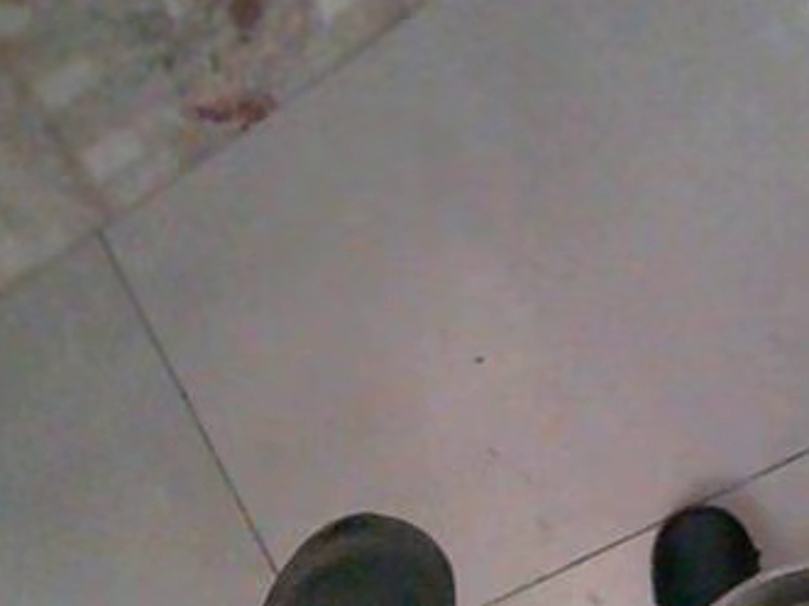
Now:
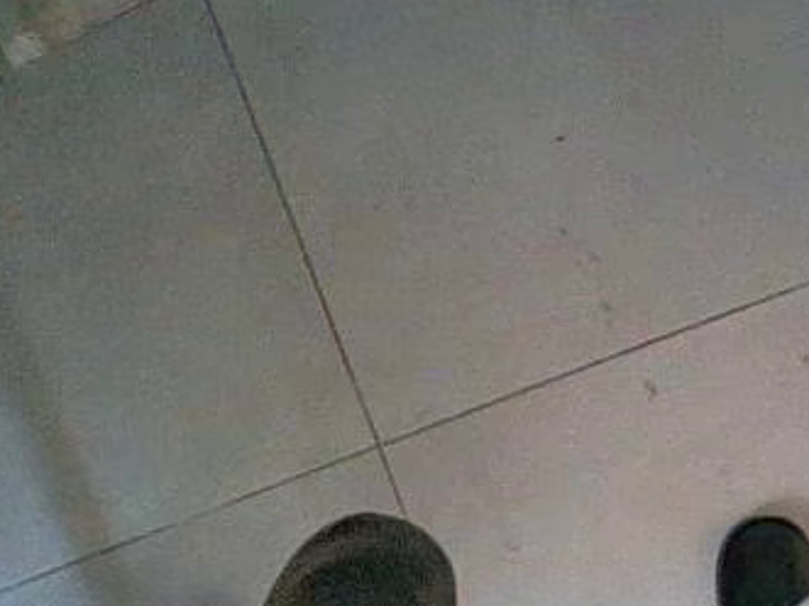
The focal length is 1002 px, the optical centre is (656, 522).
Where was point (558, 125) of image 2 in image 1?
[476, 347]
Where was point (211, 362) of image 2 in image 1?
out of view
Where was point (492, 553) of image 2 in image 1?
out of view
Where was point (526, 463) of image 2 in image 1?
out of view
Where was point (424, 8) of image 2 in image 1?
[328, 241]
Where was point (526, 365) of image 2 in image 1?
[468, 587]
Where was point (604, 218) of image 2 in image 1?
[532, 436]
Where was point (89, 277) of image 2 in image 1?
[23, 537]
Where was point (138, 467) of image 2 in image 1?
out of view
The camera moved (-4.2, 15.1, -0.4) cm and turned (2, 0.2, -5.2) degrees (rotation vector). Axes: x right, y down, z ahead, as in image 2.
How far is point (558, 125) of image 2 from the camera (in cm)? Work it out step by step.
In image 1: (476, 347)
Lens distortion: small
Corrected for the turn = (476, 347) rotated by (-2, -0.2, 5.2) degrees = (488, 367)
Disparity in y = 367 - 125 = 242 px
Pixels from centre = 367 - 522 = -155 px
Depth = (focal length * move down - pixels from centre * move ahead) / disparity = (1002 * 15.1 - (-155) * (-0.4)) / 242 = (15130.2 - 62) / 242 = 15068.2 / 242 = 62.3 cm
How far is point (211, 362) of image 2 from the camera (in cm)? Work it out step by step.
In image 1: out of view, so can't triangulate
Depth ≈ 63.2 cm
